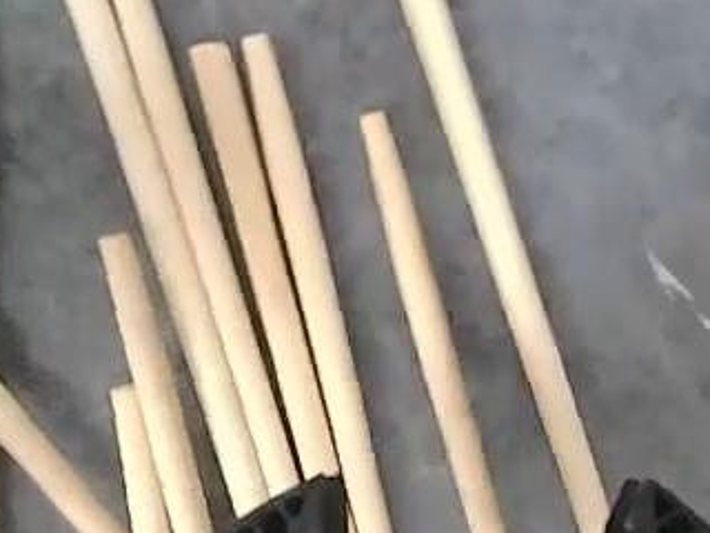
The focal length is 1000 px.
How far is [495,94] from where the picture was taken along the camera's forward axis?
0.155 m

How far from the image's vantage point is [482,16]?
0.503 ft

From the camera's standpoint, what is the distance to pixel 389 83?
0.510 feet

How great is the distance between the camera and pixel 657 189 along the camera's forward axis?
15.5 centimetres

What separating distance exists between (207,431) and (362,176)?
0.159ft

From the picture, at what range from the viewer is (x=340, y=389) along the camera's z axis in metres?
0.159

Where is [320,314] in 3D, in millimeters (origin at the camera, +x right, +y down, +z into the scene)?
(-5, 8, 158)

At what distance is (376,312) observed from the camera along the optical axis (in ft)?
0.525

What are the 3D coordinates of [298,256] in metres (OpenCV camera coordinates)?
(-0.009, -0.001, 0.157)

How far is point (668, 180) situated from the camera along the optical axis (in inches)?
6.08

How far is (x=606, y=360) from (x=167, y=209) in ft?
0.240

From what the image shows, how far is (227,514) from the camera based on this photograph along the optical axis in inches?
6.50

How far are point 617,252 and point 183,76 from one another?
0.073 m

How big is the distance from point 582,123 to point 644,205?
1.6cm

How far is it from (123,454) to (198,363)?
0.019 meters

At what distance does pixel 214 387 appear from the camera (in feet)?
0.526

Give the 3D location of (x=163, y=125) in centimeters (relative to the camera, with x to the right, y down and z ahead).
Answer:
(-2.9, -2.1, 15.6)

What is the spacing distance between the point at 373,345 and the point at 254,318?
0.78 inches
